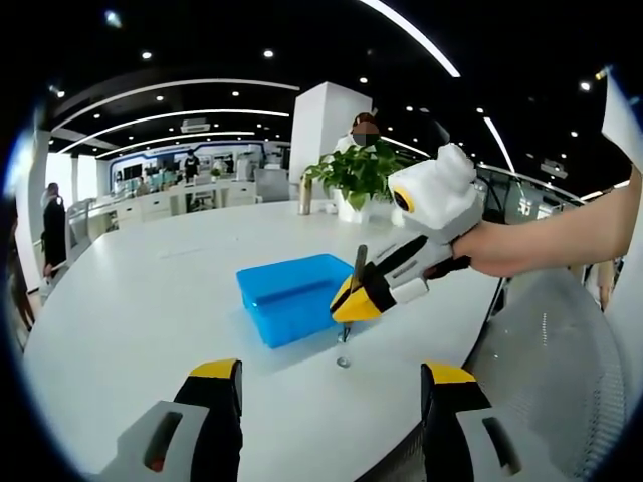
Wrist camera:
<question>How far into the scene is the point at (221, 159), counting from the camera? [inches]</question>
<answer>163.0 in</answer>
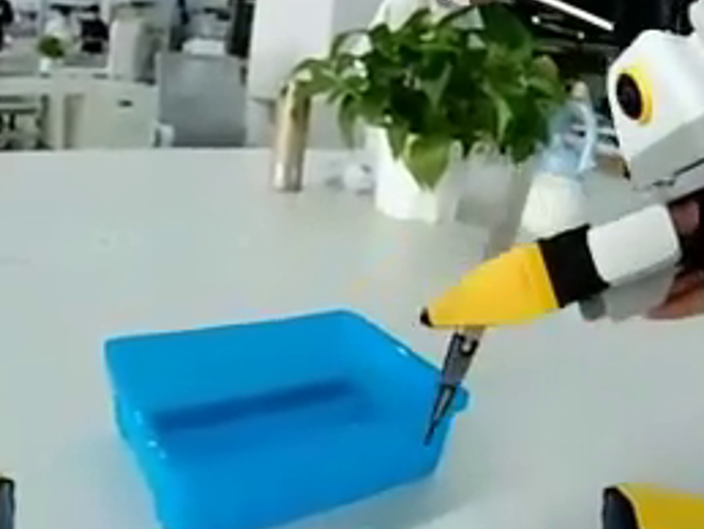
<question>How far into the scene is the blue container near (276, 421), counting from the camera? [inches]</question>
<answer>13.5 in</answer>
